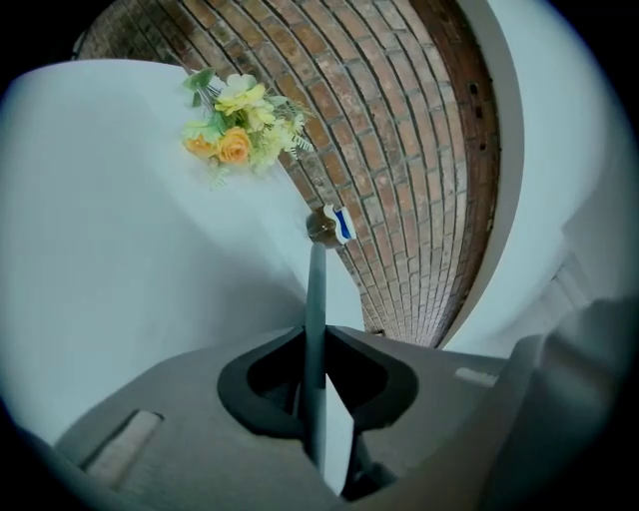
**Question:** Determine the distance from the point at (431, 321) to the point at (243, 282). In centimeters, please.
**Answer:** 164.6 cm.

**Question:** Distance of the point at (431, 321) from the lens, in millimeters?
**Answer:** 1132 mm.

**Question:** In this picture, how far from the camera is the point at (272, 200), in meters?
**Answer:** 0.229 m.

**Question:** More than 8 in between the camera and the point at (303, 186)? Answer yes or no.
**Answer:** Yes.

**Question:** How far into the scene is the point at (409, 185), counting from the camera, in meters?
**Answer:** 0.422 m.

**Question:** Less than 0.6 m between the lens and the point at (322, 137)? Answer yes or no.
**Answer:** Yes.

